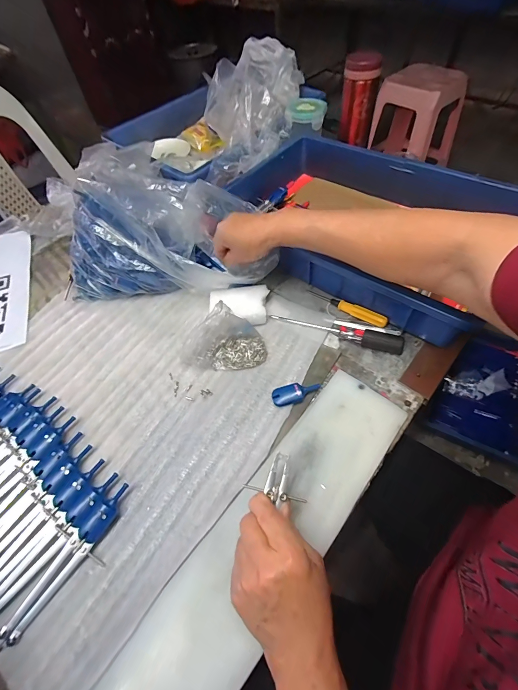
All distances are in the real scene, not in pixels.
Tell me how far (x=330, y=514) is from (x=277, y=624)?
9.7cm

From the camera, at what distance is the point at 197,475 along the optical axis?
0.33 metres

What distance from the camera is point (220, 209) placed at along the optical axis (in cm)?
46.3

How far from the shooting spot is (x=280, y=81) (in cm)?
65.8

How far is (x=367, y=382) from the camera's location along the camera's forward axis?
380 mm

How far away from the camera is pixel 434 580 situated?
32.6 centimetres

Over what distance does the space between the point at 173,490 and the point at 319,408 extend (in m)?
0.18

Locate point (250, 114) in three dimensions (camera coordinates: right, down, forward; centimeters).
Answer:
(-1.5, -43.9, 58.7)

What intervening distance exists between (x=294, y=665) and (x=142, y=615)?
0.440ft

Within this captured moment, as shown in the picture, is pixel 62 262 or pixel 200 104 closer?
pixel 62 262

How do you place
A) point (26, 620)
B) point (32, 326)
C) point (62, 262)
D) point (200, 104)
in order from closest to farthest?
point (26, 620) < point (32, 326) < point (62, 262) < point (200, 104)

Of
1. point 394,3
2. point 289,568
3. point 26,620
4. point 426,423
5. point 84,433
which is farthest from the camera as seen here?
point 394,3

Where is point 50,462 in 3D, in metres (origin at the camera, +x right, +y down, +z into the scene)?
(-0.231, 0.130, 0.342)

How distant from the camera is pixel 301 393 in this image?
36.5 centimetres

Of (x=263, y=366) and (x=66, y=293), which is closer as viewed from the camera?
(x=263, y=366)

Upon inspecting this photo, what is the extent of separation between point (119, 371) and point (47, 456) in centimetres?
12.3

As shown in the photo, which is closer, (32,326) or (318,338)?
(318,338)

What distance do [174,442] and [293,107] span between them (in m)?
0.67

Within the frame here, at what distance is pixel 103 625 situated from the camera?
264mm

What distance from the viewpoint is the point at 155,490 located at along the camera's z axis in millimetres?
328

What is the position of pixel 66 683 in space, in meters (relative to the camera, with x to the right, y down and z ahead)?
(-0.153, 0.268, 0.245)

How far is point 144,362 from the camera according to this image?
0.42 metres

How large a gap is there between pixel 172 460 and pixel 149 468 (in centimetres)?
2.6
